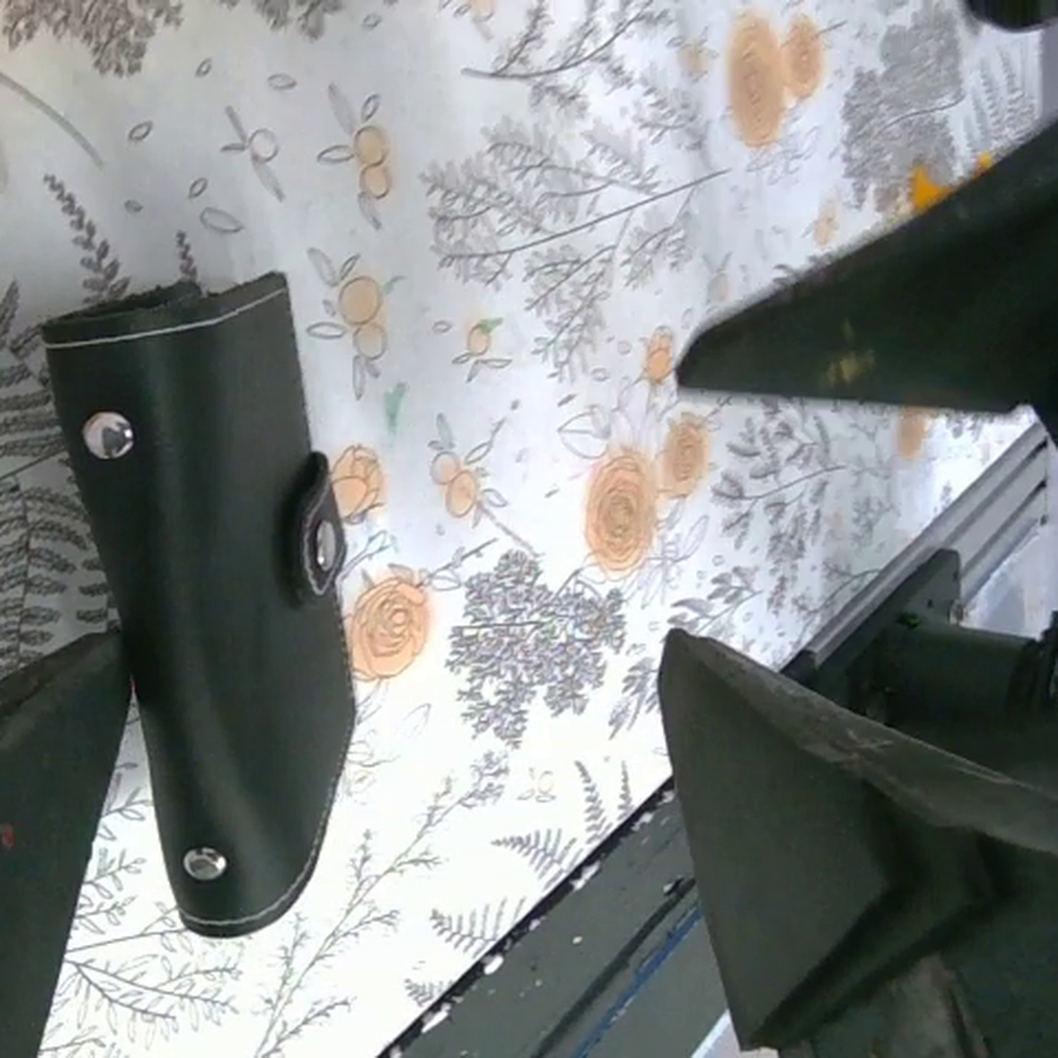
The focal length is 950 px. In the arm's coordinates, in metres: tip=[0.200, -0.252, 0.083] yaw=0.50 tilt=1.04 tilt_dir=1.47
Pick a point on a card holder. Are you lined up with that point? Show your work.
Card holder: pixel (177, 375)
Spot straight below the gripper: (292, 634)
Gap right in the picture ≈ -0.029 m
Gap up in the picture ≈ 0.042 m
Picture right, in the arm's axes = (cos(yaw), sin(yaw)) = (cos(0.50), sin(0.50)) = (0.878, 0.479)
Picture up, in the arm's axes = (-sin(yaw), cos(yaw)) = (-0.479, 0.878)
Move = gap right · picture right + gap up · picture up = -0.029 · (0.878, 0.479) + 0.042 · (-0.479, 0.878) = (-0.046, 0.023) m
Goal = tip + move = (0.200, -0.252) + (-0.046, 0.023) = (0.154, -0.229) m
Length of the move = √((-0.046)² + 0.023²) = 0.051 m
Lined up (within 0.02 m)? 0.051 ≥ 0.02, so no
